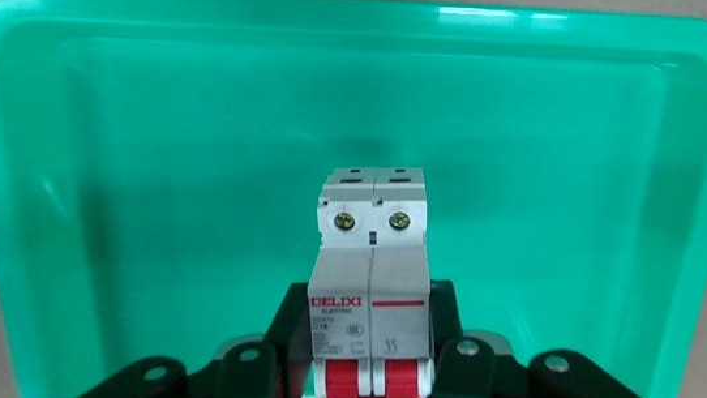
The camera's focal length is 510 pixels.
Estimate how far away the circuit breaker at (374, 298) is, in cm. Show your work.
Physical size ≈ 3.4 cm
Endpoints: (309, 300), (428, 297)
Apparent size = sqrt((428 - 309)^2 + (300 - 297)^2) = 119 px
Distance from the camera = focal length * physical size / apparent size = 510 * 3.4 / 119 = 14.6 cm
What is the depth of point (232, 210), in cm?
25.0
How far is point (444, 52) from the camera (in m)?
0.232
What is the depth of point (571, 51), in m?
0.230
